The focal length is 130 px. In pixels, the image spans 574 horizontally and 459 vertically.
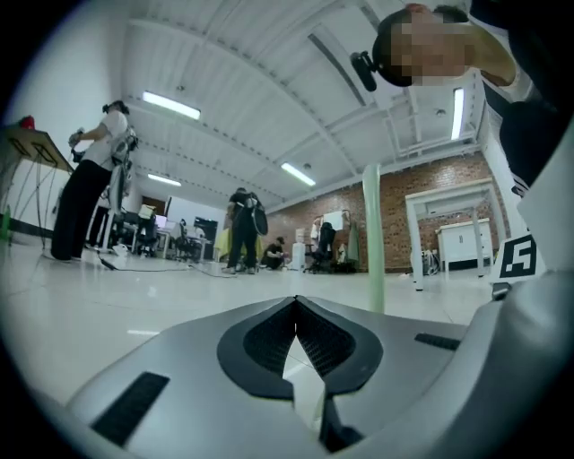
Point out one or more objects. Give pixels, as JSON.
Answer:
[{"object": "green handle", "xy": [371, 238]}]

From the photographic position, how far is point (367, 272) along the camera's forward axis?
292.3 cm

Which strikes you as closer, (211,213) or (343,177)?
(343,177)

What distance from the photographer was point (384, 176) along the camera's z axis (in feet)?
10.03

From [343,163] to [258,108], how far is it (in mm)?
2559

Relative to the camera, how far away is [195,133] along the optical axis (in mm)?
2423

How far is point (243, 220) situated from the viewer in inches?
79.20

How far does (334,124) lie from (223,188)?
4.59m

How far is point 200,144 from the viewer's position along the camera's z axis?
9.189 feet

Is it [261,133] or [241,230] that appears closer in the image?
[241,230]

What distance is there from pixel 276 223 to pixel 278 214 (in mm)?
409

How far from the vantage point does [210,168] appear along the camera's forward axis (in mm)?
3768

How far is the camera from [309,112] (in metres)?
2.08

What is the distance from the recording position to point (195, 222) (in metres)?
5.88

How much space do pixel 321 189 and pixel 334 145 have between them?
182.7 centimetres

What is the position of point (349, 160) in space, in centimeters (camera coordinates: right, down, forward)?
(150.4, -183.3, 323.5)

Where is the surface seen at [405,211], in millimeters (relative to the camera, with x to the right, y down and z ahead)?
(2605, -422, 2577)

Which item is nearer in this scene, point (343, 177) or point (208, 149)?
point (208, 149)
